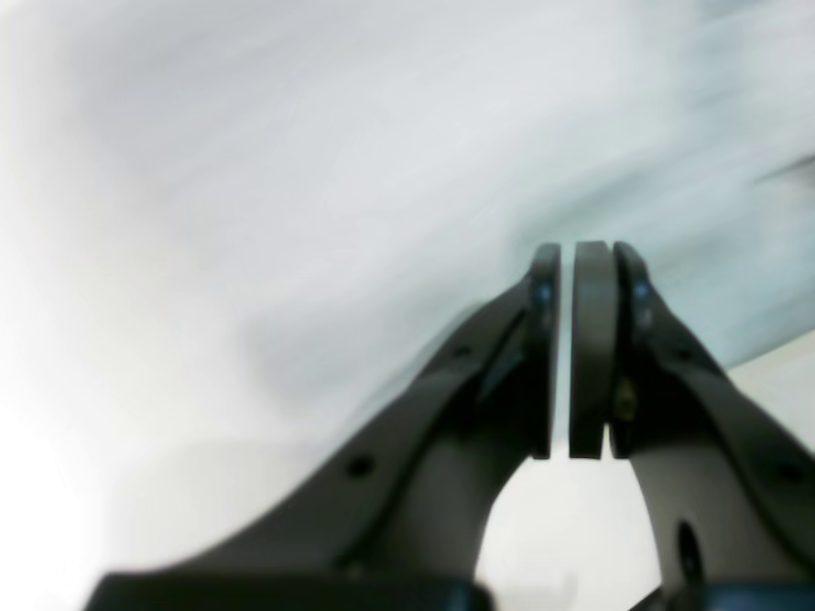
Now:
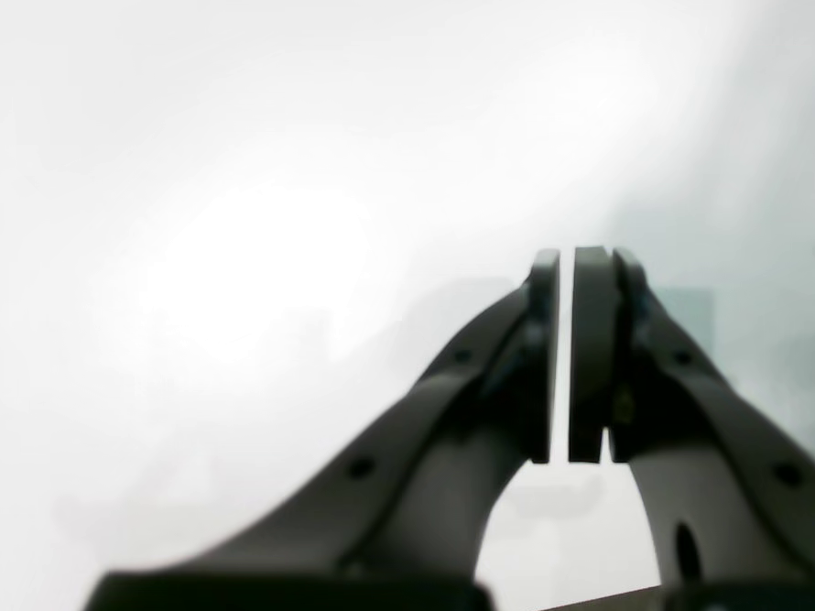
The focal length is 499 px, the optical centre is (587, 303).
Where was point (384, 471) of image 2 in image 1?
on the gripper
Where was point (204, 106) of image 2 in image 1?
out of view
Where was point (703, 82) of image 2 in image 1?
[34, 278]
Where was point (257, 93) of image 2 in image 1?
out of view
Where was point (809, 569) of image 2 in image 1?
on the gripper
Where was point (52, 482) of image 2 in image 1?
out of view
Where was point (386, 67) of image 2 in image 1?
out of view
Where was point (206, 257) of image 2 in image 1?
out of view
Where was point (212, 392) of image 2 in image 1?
out of view
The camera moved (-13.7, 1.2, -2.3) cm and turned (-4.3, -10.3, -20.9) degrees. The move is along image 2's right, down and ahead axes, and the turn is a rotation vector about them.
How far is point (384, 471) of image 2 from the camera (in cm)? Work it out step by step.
In image 1: it moves with the camera, so can't triangulate
Depth ≈ 6.1 cm
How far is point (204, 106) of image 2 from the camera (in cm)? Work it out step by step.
In image 1: out of view, so can't triangulate
Depth ≈ 13.8 cm
